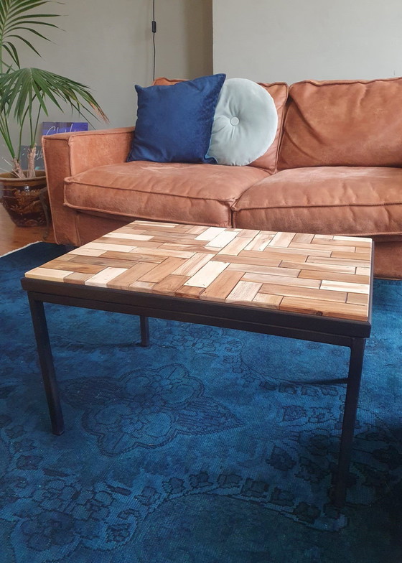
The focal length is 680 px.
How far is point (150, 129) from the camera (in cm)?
304.8
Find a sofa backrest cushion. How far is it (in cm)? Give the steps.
Position in the image: (280, 106)
Edges: (161, 77), (280, 135)
Span in the image = √((280 − 161)² + (135 − 77)²) = 132 px
Real span ≈ 59.5 cm
Depth = focal length × real span / span in the image = 680 × 59.5 / 132 = 306.5 cm
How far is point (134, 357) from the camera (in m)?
2.29
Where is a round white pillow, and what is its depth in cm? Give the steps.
Position in the image: (242, 123)
Edges: (233, 165), (251, 80)
Span in the image = √((251 − 233)² + (165 − 80)²) = 87 px
Real span ≈ 38.3 cm
Depth = focal length × real span / span in the image = 680 × 38.3 / 87 = 299.4 cm
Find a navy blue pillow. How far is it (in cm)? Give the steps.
Position in the image: (176, 121)
Edges: (130, 160), (222, 74)
Span in the image = √((222 − 130)² + (160 − 74)²) = 126 px
Real span ≈ 55.9 cm
Depth = focal length × real span / span in the image = 680 × 55.9 / 126 = 301.7 cm
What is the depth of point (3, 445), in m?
1.96
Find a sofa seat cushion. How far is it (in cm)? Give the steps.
Position in the image: (161, 191)
Edges: (65, 191), (266, 177)
Span in the image = √((266 − 65)² + (191 − 177)²) = 201 px
Real span ≈ 79.6 cm
Depth = focal length × real span / span in the image = 680 × 79.6 / 201 = 269.3 cm
